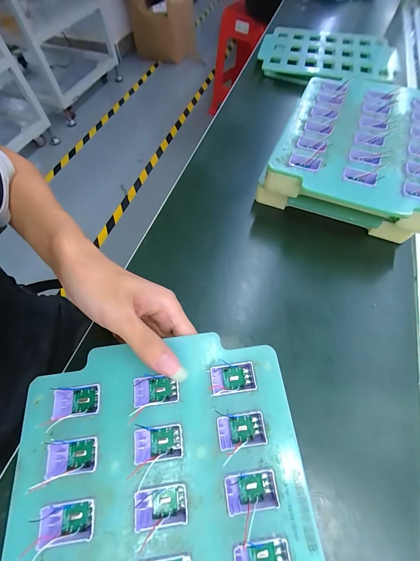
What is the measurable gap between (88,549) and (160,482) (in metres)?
0.049

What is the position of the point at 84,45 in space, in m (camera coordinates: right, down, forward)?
(-0.956, -1.789, 1.816)

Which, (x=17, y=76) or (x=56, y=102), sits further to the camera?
(x=56, y=102)

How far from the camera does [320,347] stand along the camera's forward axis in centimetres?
22.1

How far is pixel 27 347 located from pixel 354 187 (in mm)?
450

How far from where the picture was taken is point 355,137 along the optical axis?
0.846ft

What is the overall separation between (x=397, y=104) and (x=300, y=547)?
0.433 metres

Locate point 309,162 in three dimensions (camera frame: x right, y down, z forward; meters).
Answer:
(0.104, -0.123, 0.247)

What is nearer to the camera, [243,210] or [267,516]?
[267,516]

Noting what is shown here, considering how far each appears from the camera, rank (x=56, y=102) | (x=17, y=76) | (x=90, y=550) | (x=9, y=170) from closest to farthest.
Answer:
(x=90, y=550), (x=9, y=170), (x=17, y=76), (x=56, y=102)

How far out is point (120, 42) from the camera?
71.77 inches

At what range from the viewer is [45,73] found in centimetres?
147.0

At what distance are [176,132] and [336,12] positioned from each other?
3.939 feet

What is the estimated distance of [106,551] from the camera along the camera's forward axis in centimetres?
13.6

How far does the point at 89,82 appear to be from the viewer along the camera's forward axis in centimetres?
189.5

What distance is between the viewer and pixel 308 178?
236mm

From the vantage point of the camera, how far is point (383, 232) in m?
0.271

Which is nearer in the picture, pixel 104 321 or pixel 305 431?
pixel 104 321

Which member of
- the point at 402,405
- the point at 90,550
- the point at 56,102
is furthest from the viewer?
the point at 56,102

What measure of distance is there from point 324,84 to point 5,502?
1.737ft

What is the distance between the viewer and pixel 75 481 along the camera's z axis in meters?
0.149

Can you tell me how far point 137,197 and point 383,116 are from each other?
1.288 metres

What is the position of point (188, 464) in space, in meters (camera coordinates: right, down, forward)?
(-0.014, 0.117, 0.152)
